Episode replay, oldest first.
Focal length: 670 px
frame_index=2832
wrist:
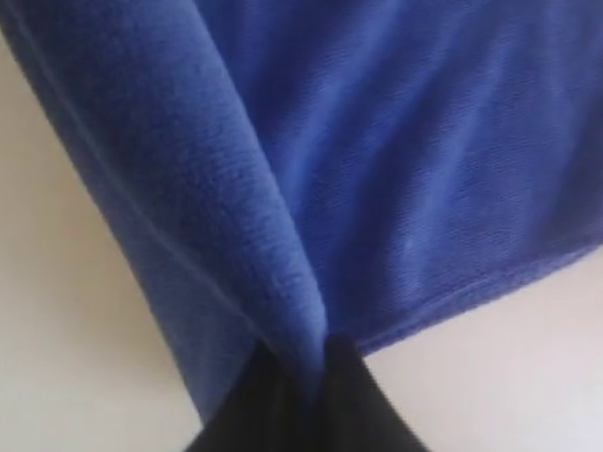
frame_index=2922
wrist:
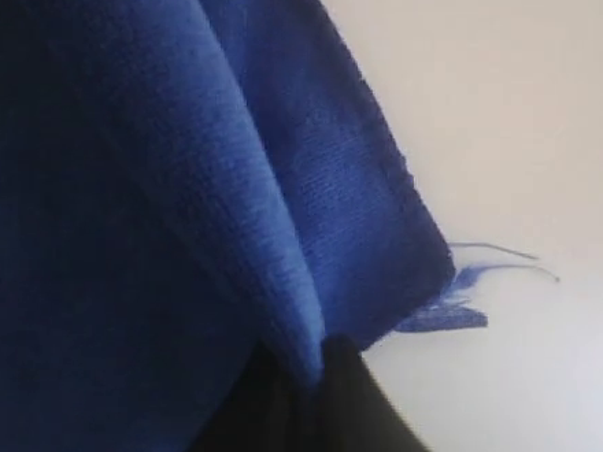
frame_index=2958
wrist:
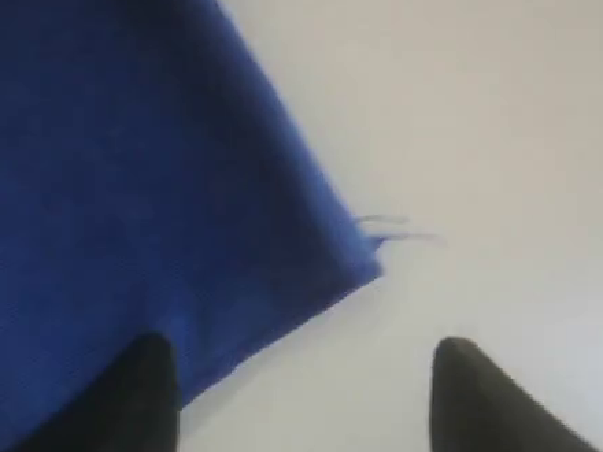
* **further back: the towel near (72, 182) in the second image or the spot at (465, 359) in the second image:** The spot at (465, 359) in the second image.
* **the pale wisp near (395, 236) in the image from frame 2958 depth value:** 24.6 cm.
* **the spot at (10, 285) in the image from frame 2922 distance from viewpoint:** 13.6 cm.
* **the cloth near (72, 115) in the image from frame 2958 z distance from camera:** 20.6 cm.
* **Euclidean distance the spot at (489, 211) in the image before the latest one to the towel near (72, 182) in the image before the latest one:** 10.3 cm.
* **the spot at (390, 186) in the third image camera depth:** 25.0 cm.
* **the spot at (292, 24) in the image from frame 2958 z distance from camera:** 25.2 cm.
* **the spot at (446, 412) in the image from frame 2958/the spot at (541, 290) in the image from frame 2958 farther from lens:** The spot at (541, 290) in the image from frame 2958.
